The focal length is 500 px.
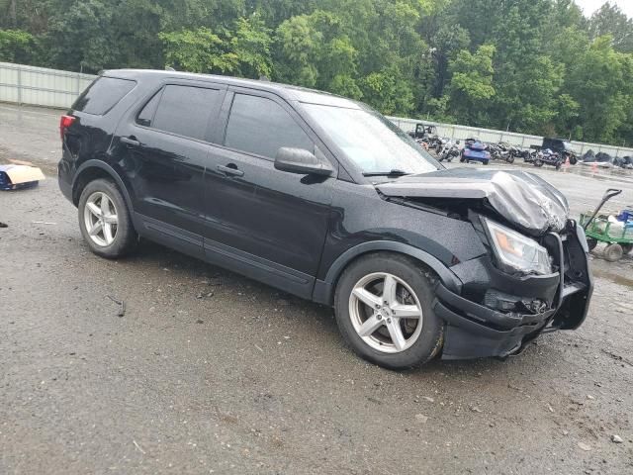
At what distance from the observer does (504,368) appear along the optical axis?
371 cm

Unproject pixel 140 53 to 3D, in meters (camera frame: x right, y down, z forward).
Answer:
(-13.18, -13.78, 37.84)

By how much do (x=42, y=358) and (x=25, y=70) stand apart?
31.0 metres

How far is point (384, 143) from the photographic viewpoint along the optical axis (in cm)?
422

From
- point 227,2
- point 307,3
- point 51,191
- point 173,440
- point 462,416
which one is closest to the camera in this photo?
point 173,440

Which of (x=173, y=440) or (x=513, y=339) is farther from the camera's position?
(x=513, y=339)

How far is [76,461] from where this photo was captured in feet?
7.64

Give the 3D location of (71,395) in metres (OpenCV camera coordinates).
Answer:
(-1.36, 0.88, 2.81)

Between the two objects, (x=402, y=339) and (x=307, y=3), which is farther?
(x=307, y=3)

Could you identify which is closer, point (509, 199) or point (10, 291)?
point (509, 199)

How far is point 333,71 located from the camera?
47250mm

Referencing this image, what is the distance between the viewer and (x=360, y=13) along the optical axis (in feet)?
160

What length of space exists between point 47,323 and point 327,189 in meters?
2.21

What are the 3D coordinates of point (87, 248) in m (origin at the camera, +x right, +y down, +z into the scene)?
(-2.37, 0.12, 5.21)

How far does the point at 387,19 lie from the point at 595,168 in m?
26.0

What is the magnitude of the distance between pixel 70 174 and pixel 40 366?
2.64 meters

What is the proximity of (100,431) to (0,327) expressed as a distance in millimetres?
1450

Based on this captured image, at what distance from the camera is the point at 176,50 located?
34.9m

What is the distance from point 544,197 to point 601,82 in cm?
6932

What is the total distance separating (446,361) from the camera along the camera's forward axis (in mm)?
3676

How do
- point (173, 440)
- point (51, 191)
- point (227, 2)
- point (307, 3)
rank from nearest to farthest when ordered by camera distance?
point (173, 440)
point (51, 191)
point (227, 2)
point (307, 3)

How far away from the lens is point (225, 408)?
2.85 meters

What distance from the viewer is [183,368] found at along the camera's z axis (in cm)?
321
